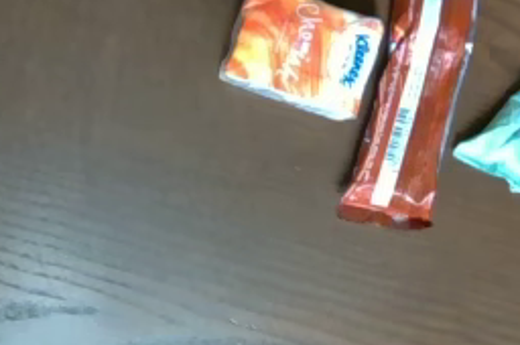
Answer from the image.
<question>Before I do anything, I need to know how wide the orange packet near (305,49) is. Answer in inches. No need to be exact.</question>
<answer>3 inches</answer>
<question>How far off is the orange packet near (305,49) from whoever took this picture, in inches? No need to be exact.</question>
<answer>13 inches</answer>
